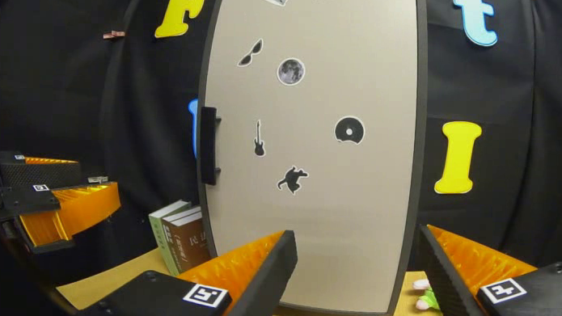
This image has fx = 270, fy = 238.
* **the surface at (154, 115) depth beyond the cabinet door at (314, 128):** 0.561 metres
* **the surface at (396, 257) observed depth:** 0.363 metres
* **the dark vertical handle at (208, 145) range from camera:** 0.409 metres
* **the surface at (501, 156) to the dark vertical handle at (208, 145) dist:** 0.937 metres
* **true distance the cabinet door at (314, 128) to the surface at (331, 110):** 0.037 metres
